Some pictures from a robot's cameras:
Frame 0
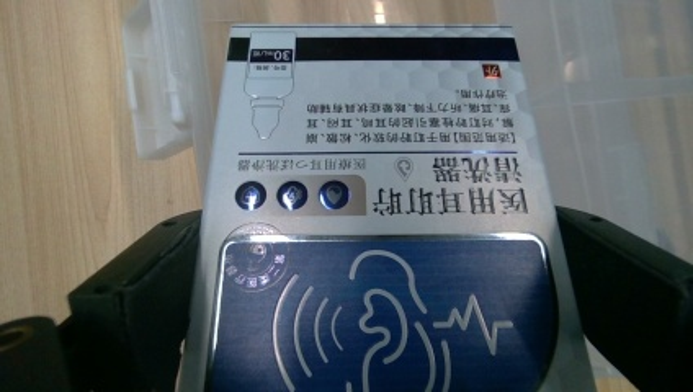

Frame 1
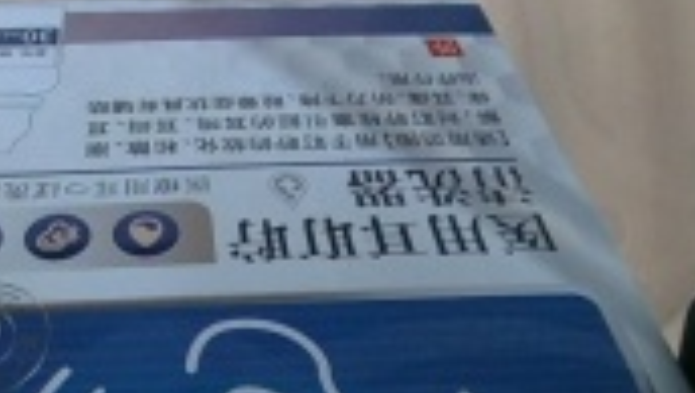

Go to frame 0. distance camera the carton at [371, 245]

3.0 inches

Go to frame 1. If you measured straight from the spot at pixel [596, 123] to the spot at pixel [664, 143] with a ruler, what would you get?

0.7 inches

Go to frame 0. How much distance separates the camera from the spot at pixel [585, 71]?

11.1 inches

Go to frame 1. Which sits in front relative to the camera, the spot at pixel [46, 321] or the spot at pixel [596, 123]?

The spot at pixel [46, 321]

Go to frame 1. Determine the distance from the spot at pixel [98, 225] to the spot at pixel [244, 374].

0.9 inches

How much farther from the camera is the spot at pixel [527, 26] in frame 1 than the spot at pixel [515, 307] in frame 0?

4.6 inches

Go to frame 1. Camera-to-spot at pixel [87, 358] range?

3.1 inches

